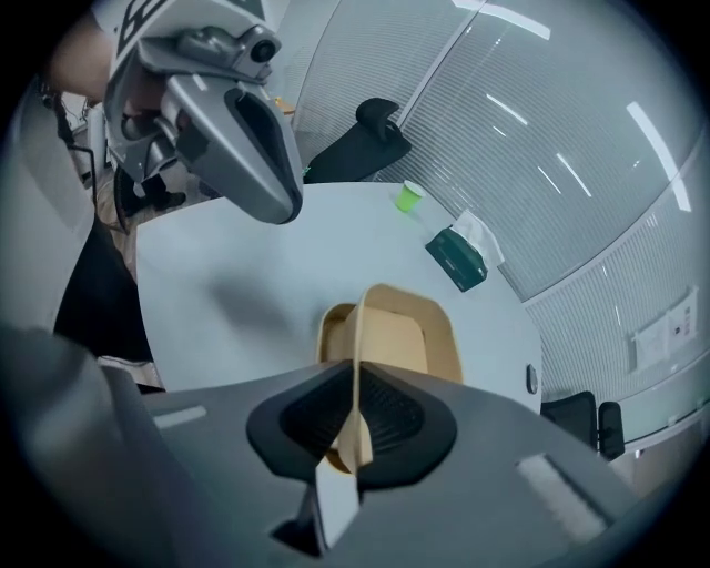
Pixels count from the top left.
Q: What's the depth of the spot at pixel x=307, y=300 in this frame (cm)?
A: 21.9 cm
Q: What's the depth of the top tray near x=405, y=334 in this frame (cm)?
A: 18.2 cm
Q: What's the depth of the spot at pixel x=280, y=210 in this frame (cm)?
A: 8.4 cm
